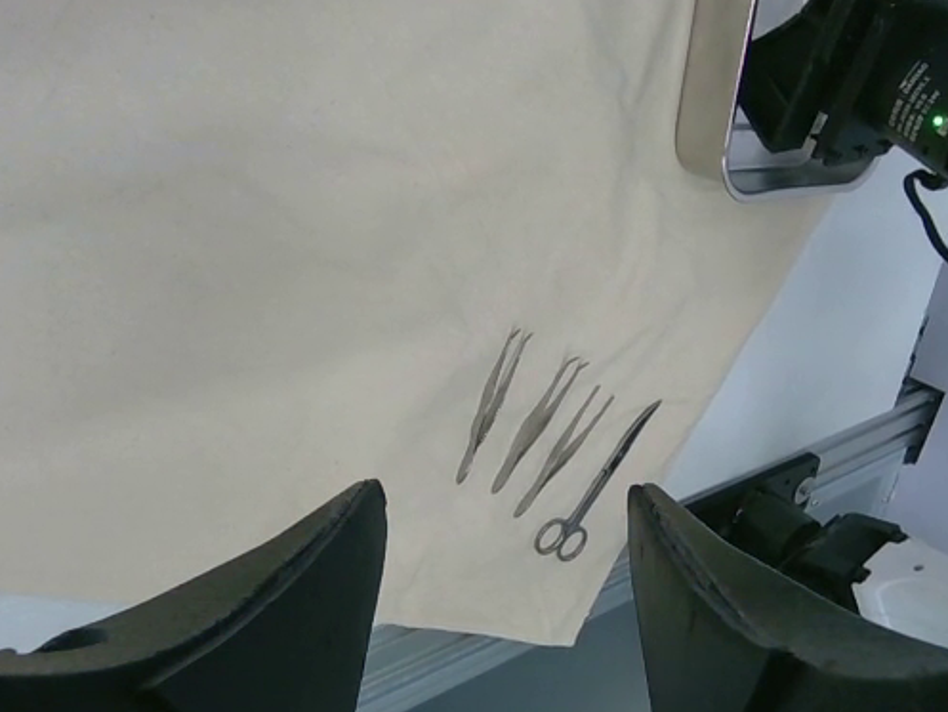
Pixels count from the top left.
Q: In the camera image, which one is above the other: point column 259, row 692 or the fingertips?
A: the fingertips
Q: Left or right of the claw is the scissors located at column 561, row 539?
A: right
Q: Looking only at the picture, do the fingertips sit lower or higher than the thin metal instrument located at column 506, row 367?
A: lower
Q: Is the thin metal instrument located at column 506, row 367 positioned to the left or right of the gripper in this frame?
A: left
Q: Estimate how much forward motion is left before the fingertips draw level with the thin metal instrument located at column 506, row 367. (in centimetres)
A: ~21.2 cm
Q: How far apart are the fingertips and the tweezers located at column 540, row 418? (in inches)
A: ~12.6 in
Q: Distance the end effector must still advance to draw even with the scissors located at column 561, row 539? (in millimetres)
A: ~187 mm
